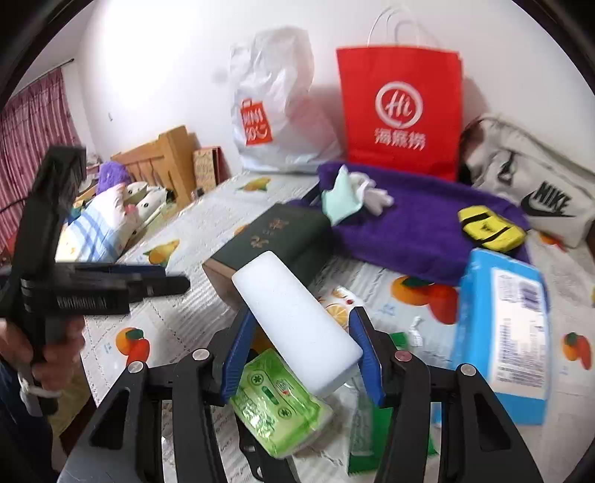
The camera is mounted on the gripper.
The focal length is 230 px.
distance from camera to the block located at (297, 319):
10.4 centimetres
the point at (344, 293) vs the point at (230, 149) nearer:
the point at (344, 293)
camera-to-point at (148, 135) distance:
99.2 centimetres
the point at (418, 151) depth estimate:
35.0 centimetres
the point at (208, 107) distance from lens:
67.8 centimetres
